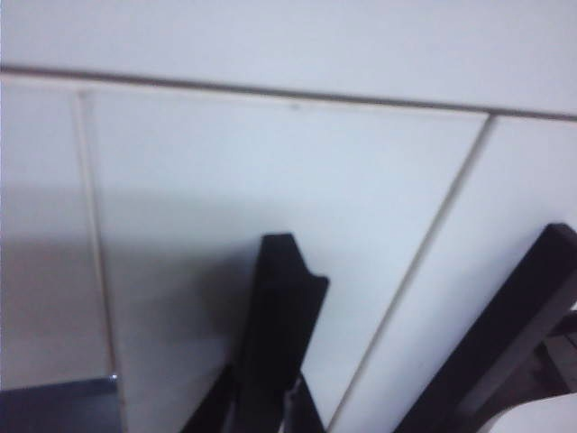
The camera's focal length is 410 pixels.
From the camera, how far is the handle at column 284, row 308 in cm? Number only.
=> 7.4
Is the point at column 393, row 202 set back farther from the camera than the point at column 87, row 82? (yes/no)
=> yes
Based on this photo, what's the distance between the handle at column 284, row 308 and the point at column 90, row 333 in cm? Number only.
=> 4.4
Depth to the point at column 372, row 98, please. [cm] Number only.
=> 7.4
